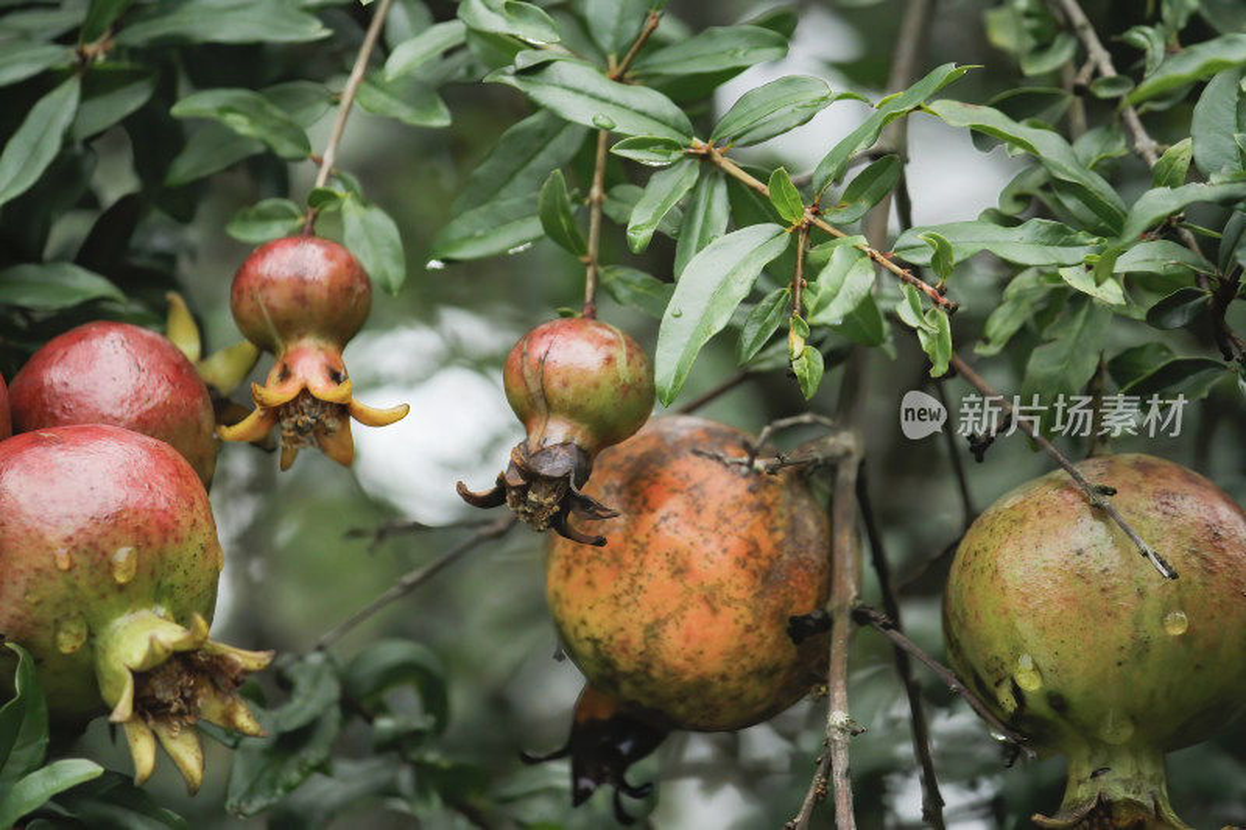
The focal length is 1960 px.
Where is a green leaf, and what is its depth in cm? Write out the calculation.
Location: (600, 100)
Endpoints: (489, 75), (692, 128)
Size in the image = √((692 − 489)² + (128 − 75)²) = 210 px
True size ≈ 4.9 cm
Depth = focal length × true size / size in the image = 1960 × 4.9 / 210 = 45.7 cm
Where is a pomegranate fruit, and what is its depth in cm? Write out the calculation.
Location: (695, 581)
Endpoints: (679, 416), (707, 731)
Size in the image = √((707 − 679)² + (731 − 416)²) = 316 px
True size ≈ 7.6 cm
Depth = focal length × true size / size in the image = 1960 × 7.6 / 316 = 47.1 cm
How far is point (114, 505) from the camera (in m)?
0.402
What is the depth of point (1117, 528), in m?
0.437
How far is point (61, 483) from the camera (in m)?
0.402
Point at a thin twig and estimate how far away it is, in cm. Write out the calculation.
Location: (1067, 467)
Endpoints: (952, 355), (1176, 576)
Size in the image = √((1176 − 952)² + (576 − 355)²) = 315 px
True size ≈ 7.0 cm
Depth = focal length × true size / size in the image = 1960 × 7.0 / 315 = 43.6 cm
